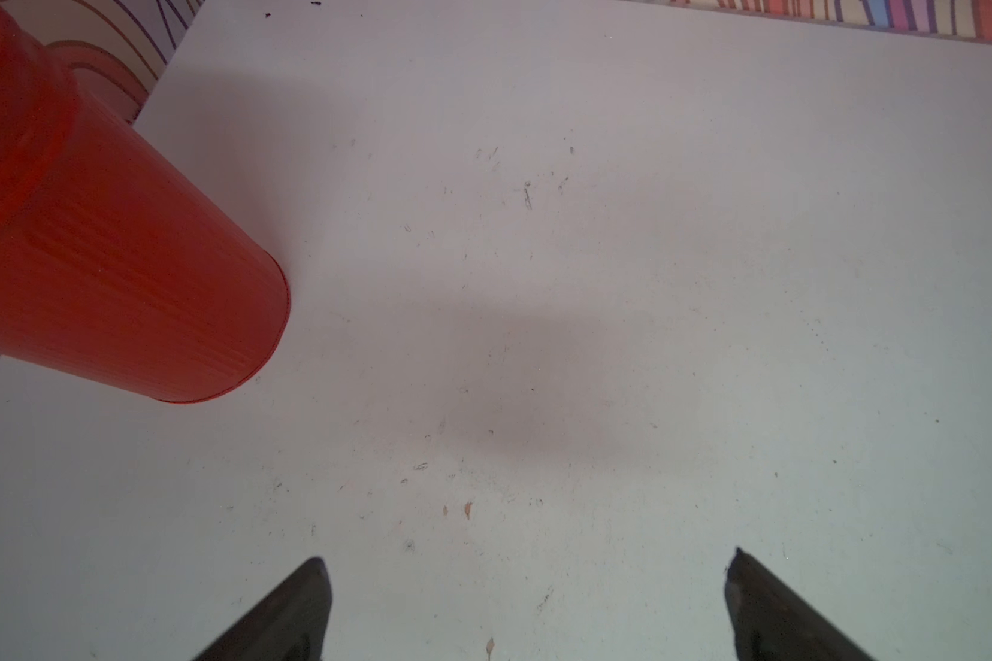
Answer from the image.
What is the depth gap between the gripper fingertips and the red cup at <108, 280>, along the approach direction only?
About 8.9 centimetres along the axis.
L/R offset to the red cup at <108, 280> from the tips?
For the red cup at <108, 280>: 16.0 centimetres to the left.
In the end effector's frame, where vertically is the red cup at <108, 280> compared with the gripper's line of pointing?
Shift 4.1 centimetres up to line up.
